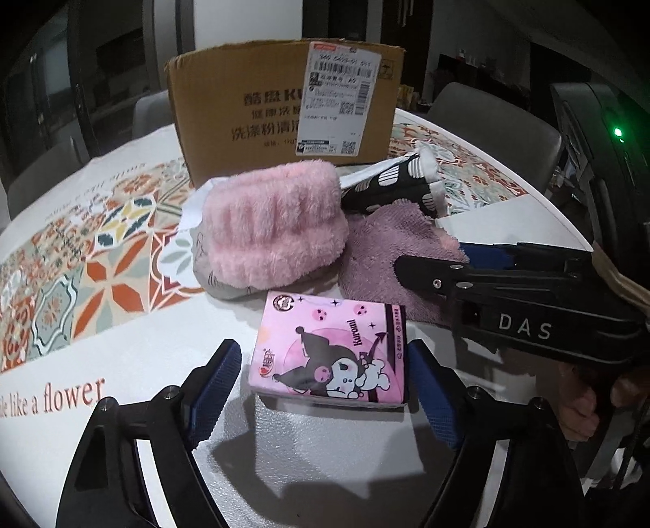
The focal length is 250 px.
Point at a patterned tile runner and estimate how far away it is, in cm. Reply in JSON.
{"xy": [111, 259], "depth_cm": 17.2}
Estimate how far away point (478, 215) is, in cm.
22.7
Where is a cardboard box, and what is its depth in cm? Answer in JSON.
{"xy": [235, 98], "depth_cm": 17.2}
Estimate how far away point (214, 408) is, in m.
0.079
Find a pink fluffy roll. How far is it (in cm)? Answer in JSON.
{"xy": [276, 224], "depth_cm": 10.7}
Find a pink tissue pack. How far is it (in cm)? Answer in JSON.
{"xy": [326, 351], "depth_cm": 10.6}
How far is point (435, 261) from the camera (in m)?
0.114
